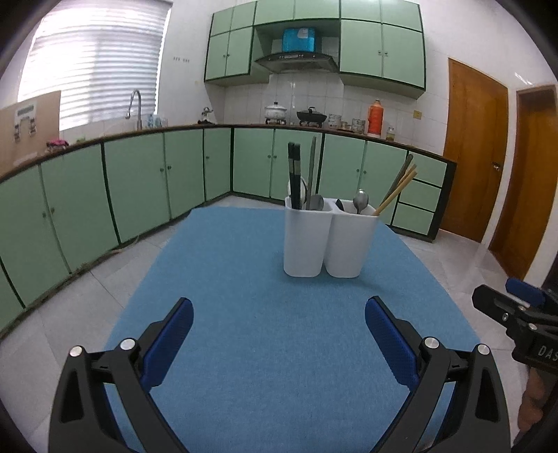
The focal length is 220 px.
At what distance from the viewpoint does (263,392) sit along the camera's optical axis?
181 millimetres

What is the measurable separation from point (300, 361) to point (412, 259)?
14.49 inches

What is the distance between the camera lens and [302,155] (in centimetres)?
181.3

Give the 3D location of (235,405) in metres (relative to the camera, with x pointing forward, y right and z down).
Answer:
(0.165, -0.044, 0.170)

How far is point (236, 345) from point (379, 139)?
178.2 cm

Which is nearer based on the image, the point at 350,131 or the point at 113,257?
the point at 113,257

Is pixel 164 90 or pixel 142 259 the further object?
pixel 164 90

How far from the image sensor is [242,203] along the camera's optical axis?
2.09m

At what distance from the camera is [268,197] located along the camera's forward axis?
215.0 cm

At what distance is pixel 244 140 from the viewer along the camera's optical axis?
1.97 metres

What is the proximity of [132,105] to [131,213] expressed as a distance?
1.04m

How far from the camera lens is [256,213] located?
1.911 ft

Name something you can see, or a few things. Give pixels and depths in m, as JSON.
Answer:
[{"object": "spoon", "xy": [360, 200], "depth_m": 0.355}, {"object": "blue mat", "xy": [265, 335], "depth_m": 0.251}, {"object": "white two-compartment utensil holder", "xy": [332, 242], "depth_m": 0.339}]

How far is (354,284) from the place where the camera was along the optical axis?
0.35 metres

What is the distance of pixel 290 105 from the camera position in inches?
83.08

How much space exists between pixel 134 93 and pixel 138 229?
3.577 ft

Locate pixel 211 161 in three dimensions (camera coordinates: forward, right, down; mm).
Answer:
(1846, -632, -716)

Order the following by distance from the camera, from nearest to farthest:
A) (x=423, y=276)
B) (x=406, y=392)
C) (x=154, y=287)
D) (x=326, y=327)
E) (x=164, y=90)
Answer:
(x=406, y=392) < (x=326, y=327) < (x=154, y=287) < (x=423, y=276) < (x=164, y=90)
